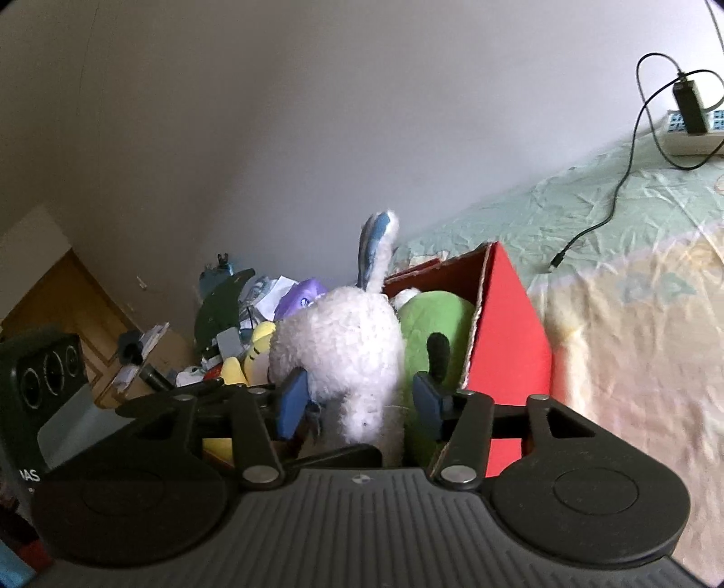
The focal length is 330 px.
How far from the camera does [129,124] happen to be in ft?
2.639

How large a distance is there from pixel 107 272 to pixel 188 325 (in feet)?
2.720

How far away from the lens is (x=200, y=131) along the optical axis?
732mm

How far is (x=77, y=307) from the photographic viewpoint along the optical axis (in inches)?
73.59

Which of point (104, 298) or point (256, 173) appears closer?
point (256, 173)

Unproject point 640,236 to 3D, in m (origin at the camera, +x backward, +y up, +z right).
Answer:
(-0.263, 0.061, 0.295)

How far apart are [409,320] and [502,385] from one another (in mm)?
64

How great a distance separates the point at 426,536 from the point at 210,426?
0.064 m

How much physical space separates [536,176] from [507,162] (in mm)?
59

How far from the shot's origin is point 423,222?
0.676m

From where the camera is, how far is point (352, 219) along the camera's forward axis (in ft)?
2.445

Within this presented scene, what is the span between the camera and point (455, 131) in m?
0.527

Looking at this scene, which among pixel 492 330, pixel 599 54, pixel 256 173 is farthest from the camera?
pixel 256 173

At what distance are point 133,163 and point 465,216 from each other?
1.100 metres

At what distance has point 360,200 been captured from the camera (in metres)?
0.702

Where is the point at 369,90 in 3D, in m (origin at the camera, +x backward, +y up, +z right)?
(-0.532, 0.369, 0.013)

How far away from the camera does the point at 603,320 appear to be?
24.1cm

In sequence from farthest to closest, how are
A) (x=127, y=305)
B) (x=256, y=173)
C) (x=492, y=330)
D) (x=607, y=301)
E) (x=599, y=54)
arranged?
(x=127, y=305) → (x=256, y=173) → (x=599, y=54) → (x=607, y=301) → (x=492, y=330)

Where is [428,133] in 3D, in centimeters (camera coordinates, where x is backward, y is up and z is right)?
(-54.8, 28.8, 11.8)

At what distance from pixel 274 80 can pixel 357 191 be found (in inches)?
11.90

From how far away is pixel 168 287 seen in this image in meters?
1.389

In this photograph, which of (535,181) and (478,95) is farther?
(535,181)

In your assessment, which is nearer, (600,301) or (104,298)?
(600,301)
